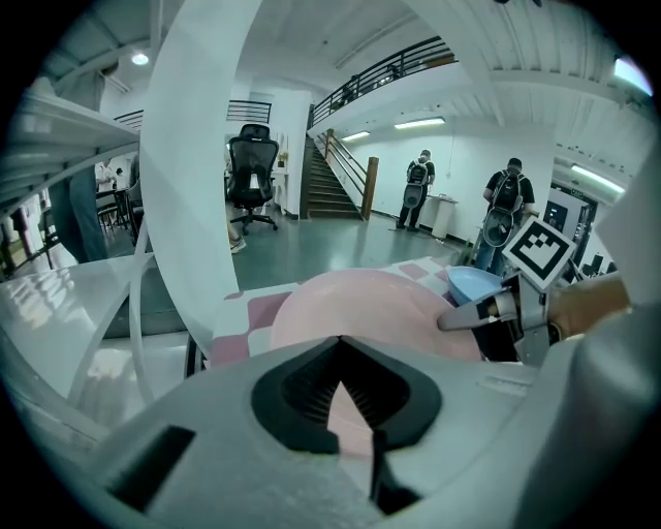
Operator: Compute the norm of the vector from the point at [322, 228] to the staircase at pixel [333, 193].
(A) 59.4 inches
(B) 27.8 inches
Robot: (A)
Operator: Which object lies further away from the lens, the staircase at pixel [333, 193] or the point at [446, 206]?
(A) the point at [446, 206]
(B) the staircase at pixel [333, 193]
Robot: (B)
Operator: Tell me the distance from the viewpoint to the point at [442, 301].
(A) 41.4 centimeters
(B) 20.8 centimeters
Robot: (B)
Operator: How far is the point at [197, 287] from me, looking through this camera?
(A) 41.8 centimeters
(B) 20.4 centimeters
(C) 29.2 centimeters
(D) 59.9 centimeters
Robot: (A)
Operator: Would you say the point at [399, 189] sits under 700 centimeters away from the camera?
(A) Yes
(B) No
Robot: (A)
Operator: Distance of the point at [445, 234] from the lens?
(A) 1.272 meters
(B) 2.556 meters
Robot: (B)
